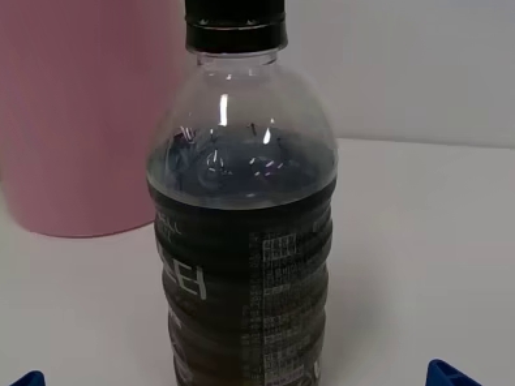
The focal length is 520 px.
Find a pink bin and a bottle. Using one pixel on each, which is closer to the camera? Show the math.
Pink bin: pixel (61, 13), depth ≈ 28.2 cm
Bottle: pixel (241, 181), depth ≈ 15.9 cm
Comparison: 15.9 < 28.2
Closer: bottle
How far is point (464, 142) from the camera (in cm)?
47.7
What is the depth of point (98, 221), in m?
0.361
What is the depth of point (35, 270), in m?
0.336
